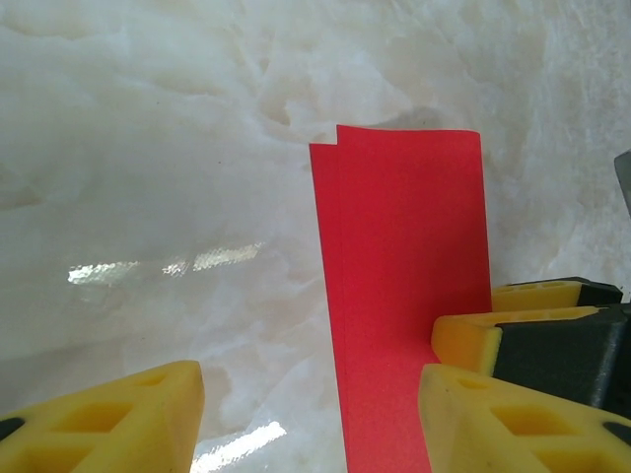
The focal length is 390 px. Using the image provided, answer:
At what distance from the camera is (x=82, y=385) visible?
104 mm

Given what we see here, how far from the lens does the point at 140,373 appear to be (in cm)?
8.2

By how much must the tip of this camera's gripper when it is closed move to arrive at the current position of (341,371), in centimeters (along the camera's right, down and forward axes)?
(1.3, 2.0, 6.6)

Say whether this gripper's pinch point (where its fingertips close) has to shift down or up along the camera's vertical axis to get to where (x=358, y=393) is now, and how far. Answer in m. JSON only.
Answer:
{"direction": "down", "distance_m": 0.031}

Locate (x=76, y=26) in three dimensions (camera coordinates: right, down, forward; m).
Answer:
(-0.064, -0.058, 0.105)

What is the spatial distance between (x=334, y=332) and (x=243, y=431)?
51mm

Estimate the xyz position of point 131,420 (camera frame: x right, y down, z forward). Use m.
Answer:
(-0.030, 0.030, 0.064)

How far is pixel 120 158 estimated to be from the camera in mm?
111

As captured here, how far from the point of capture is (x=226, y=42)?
0.434 feet

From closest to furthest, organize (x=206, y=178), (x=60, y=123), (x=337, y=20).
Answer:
(x=60, y=123) → (x=206, y=178) → (x=337, y=20)

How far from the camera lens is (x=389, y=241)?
0.578ft

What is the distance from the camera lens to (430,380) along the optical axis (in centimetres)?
8.7

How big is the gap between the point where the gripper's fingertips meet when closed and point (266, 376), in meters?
0.050

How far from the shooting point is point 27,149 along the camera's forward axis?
9.8cm

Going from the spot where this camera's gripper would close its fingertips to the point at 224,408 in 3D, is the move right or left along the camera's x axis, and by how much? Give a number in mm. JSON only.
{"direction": "left", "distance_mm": 29}

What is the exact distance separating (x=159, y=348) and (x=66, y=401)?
0.047m

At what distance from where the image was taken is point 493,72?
24.9cm

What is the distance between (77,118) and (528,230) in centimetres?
27.6

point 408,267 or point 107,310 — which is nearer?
point 107,310

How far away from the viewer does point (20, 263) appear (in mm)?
96

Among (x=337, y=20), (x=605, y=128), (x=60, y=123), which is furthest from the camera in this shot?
(x=605, y=128)

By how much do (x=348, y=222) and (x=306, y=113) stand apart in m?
0.047

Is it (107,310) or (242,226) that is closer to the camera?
(107,310)

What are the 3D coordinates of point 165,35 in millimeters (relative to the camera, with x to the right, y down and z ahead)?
(-45, -63, 119)

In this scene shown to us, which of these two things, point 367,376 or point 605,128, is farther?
point 605,128

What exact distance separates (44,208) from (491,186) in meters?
0.232

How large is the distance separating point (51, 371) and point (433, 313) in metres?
0.152
